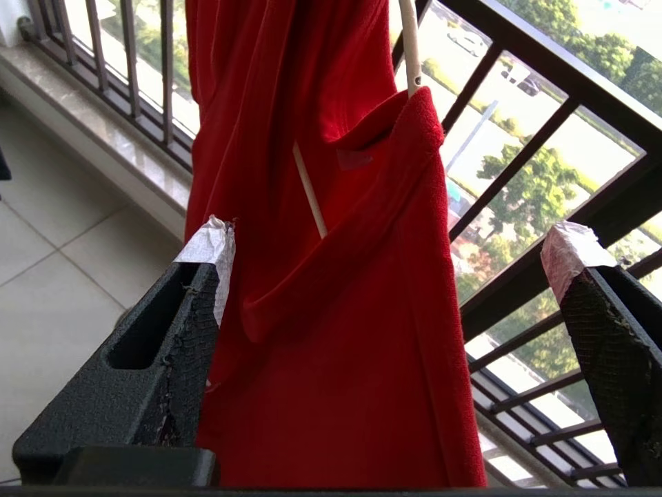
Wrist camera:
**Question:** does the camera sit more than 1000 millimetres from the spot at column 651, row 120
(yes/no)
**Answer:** No.

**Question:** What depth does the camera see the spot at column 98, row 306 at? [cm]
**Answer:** 127.0 centimetres.

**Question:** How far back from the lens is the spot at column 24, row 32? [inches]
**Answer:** 56.1 inches.

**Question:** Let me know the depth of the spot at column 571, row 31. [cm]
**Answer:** 56.6 centimetres.

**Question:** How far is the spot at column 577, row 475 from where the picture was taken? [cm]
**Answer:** 89.1 centimetres.

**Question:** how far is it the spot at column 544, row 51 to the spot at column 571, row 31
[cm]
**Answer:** 10.0 centimetres.

